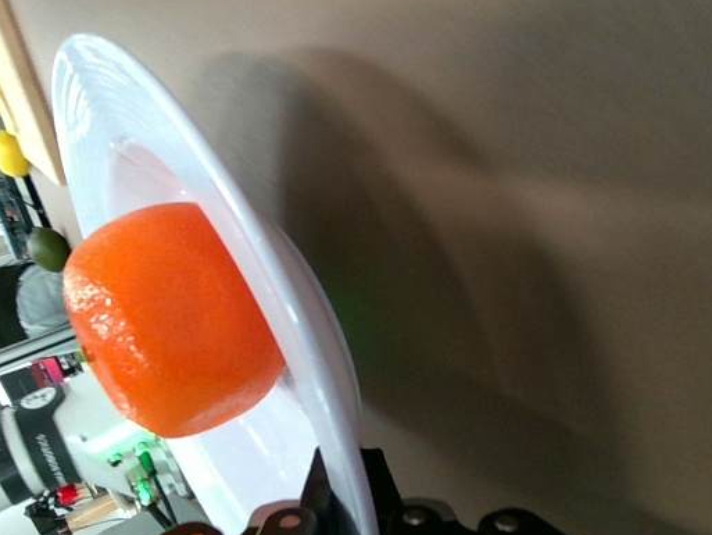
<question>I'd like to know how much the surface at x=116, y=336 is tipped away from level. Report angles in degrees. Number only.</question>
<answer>39</answer>
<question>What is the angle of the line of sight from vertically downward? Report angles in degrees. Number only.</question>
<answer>60</answer>
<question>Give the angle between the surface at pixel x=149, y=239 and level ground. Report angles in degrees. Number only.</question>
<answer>79</answer>
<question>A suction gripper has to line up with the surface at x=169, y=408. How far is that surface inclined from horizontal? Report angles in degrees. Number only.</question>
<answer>57</answer>
